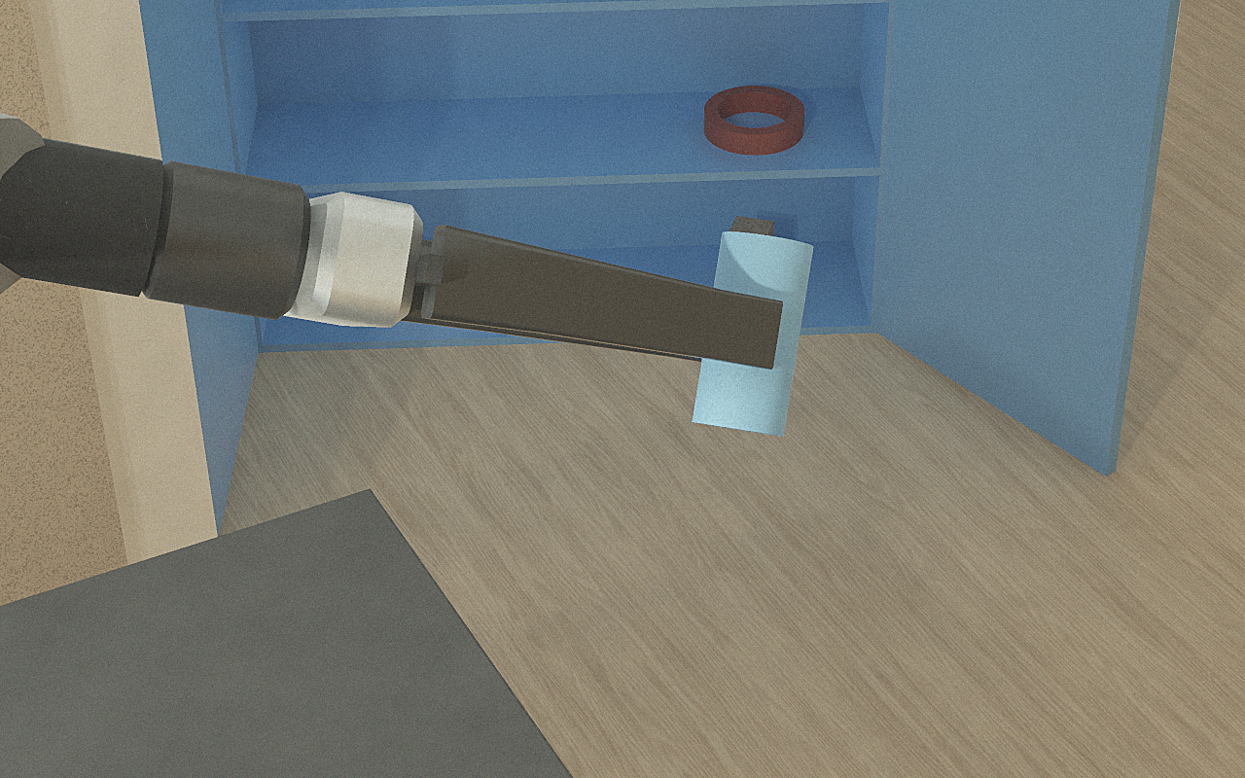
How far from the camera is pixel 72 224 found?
2.270 feet

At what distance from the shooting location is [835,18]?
2458 millimetres

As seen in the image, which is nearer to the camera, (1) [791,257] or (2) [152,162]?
(2) [152,162]

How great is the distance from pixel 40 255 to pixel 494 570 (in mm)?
1501

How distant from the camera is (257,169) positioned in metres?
2.38

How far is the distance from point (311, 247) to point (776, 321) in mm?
154

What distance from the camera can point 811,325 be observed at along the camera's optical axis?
2.48 metres

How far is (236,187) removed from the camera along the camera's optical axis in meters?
0.71

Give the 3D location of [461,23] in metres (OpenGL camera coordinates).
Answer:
(-0.167, 0.379, -2.445)

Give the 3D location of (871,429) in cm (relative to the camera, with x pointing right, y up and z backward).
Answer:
(24.9, -4.0, -234.9)

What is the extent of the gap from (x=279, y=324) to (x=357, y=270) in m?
1.82

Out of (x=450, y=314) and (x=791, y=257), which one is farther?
(x=791, y=257)

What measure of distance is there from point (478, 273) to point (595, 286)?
4.0cm

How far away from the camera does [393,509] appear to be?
7.402 feet

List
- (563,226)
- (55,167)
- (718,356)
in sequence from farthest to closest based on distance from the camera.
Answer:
(563,226), (718,356), (55,167)

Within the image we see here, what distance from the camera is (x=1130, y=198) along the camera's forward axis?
6.913 feet

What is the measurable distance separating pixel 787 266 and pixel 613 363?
5.510ft

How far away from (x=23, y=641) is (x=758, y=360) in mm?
488

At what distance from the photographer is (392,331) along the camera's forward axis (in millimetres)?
2485

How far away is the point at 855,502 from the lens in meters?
2.25

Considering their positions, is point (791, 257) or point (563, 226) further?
point (563, 226)

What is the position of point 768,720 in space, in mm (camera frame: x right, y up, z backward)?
(125, -283, -2015)

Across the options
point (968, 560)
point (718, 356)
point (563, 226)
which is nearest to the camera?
point (718, 356)
